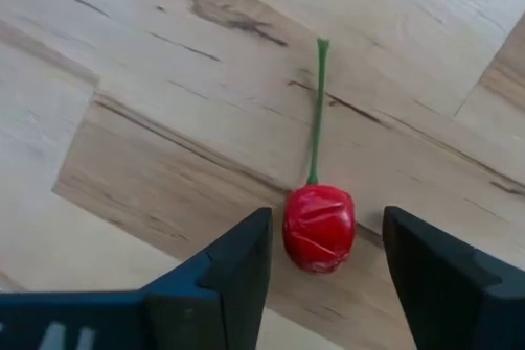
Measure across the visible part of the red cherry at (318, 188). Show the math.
Physical size ≈ 7.1 cm
Endpoints: (318, 38), (318, 273)
Size in pixels = 273 - 38 = 235 px
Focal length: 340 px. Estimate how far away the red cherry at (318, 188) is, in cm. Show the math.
Depth = focal length × physical size / size in pixels = 340 × 7.1 / 235 = 10.3 cm
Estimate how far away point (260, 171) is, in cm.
11.0
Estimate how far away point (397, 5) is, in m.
0.10
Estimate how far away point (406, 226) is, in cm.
8.8
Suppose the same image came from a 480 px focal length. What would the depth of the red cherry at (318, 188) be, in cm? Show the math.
Depth = focal length × physical size / size in pixels = 480 × 7.1 / 235 = 14.5 cm
